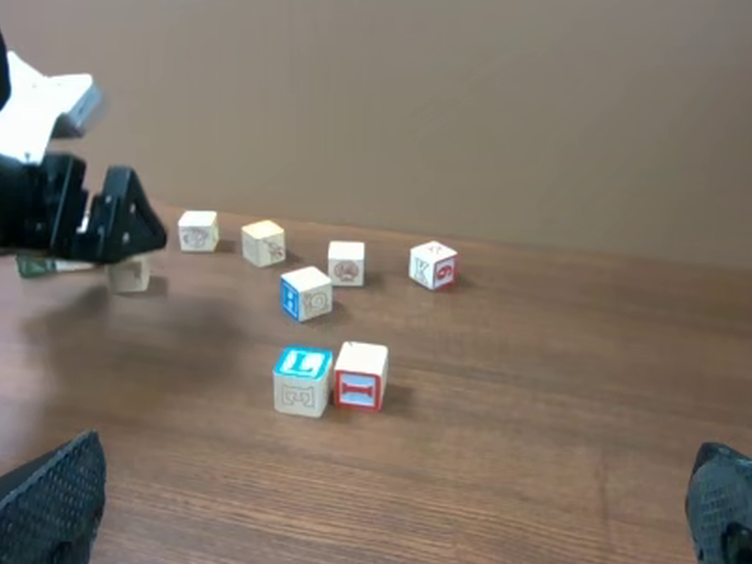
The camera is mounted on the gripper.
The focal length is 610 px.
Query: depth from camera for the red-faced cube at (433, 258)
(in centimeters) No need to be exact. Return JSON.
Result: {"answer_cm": 52}
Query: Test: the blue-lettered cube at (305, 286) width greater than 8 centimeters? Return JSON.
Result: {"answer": false}
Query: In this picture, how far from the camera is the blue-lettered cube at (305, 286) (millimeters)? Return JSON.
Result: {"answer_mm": 468}
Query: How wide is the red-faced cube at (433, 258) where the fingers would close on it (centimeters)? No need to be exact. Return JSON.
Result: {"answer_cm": 4}
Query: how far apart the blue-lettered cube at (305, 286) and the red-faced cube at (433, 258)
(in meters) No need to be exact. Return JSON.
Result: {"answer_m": 0.12}
